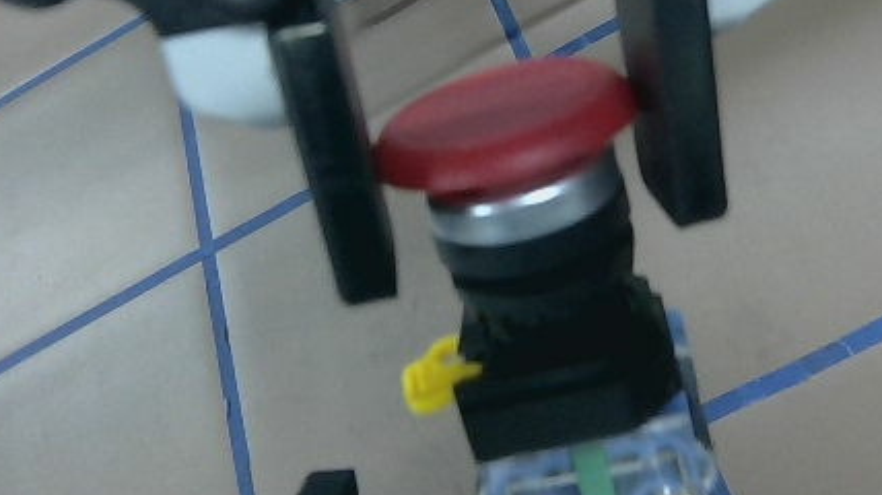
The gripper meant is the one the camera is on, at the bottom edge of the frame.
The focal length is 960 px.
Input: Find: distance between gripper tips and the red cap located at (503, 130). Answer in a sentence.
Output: From the end effector fingertips to the red cap located at (503, 130) it is 65 mm.
